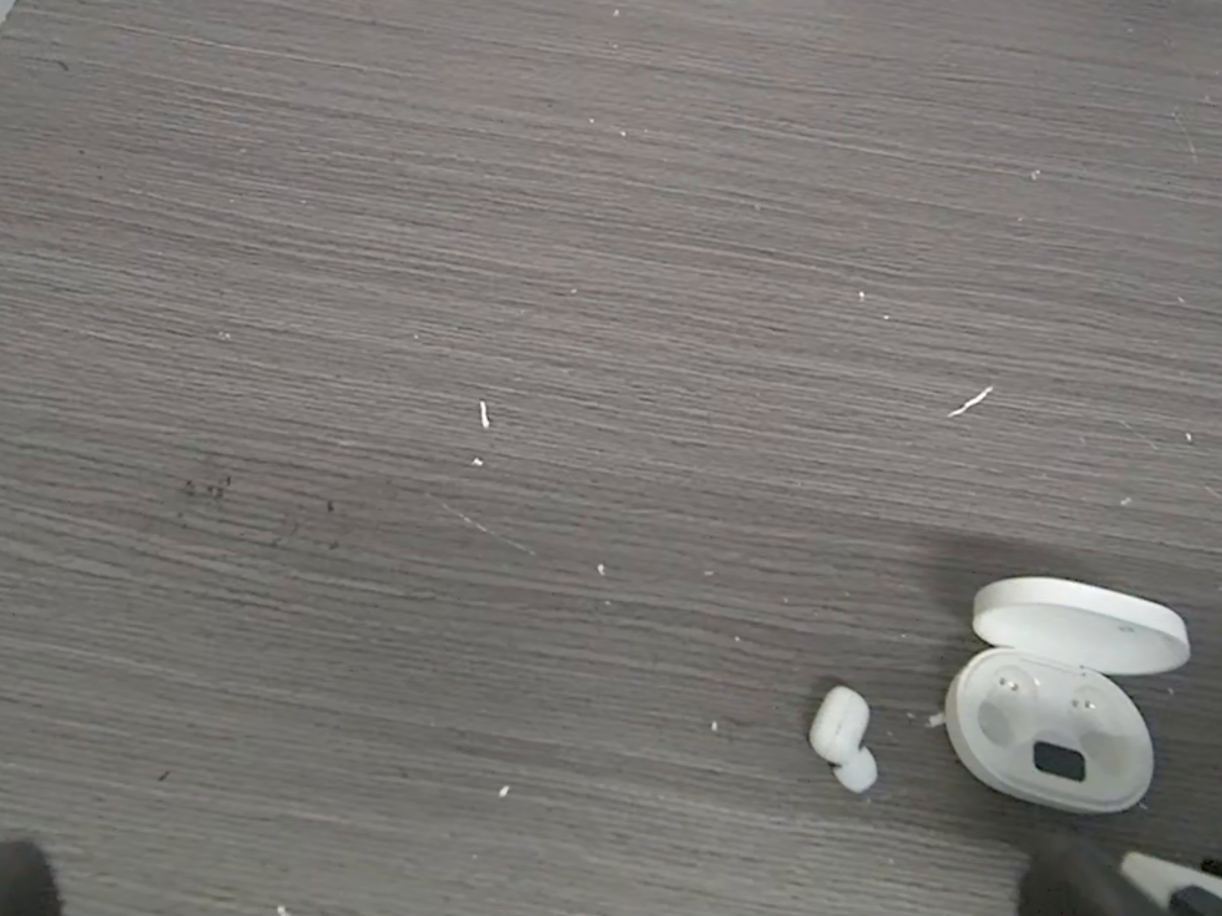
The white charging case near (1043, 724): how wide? 5.5 cm.
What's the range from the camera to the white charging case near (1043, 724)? 30.4 cm.
